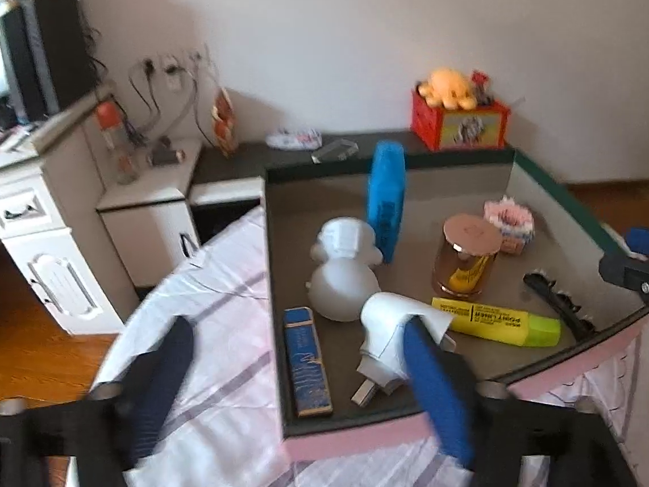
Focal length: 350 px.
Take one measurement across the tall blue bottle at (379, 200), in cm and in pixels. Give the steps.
Real size ~ 2.6 cm
Edge pixels: (367, 199), (403, 203)
Apparent size = sqrt((403 - 367)**2 + (203 - 199)**2) = 36 px
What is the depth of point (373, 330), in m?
0.186
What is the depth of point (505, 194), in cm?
34.7
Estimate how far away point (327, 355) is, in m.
0.214
